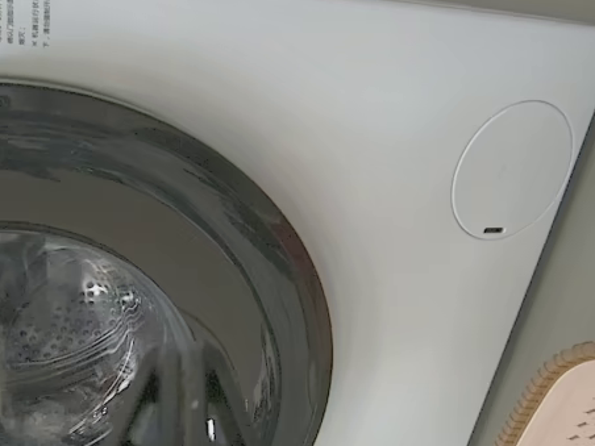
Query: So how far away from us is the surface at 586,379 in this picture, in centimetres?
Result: That's 42.1cm.
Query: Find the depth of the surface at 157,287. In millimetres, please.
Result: Roughly 429mm from the viewpoint.
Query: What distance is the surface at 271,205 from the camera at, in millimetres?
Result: I'd estimate 433mm.
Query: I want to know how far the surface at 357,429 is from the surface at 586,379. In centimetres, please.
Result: Somewhere around 22.0cm.
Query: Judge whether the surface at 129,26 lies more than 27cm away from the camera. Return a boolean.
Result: True
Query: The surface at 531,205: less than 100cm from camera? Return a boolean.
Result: True
